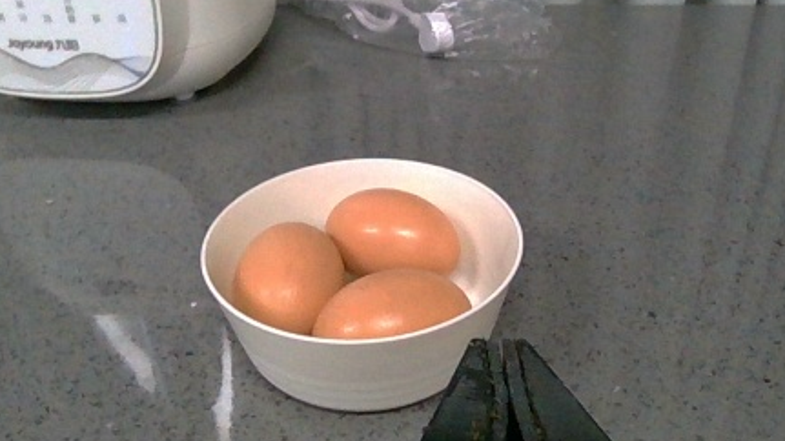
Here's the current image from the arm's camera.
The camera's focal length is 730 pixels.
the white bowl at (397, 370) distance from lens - 24 cm
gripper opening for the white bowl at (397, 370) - 11 cm
